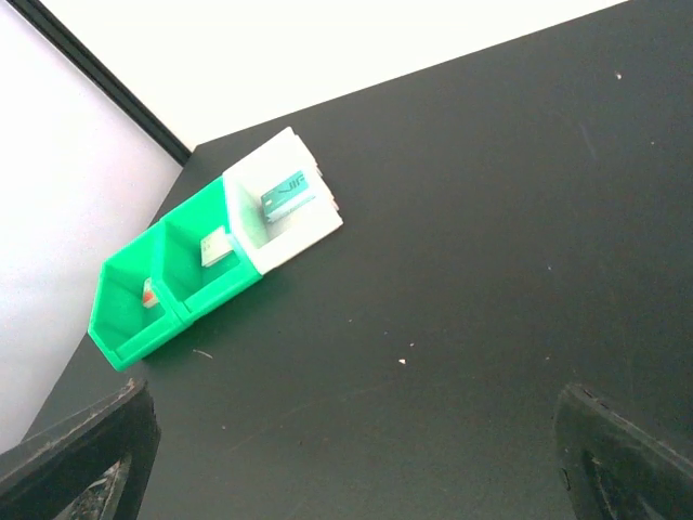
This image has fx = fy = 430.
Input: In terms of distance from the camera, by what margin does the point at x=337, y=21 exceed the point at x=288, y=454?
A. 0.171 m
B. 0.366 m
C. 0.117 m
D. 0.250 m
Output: D.
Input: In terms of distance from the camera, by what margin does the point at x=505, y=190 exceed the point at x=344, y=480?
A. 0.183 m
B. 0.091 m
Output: B.
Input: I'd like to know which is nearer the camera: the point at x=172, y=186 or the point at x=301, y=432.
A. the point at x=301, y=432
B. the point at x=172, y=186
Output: A.
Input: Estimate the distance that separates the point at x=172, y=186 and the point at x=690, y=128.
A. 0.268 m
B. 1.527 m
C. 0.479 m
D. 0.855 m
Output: D.
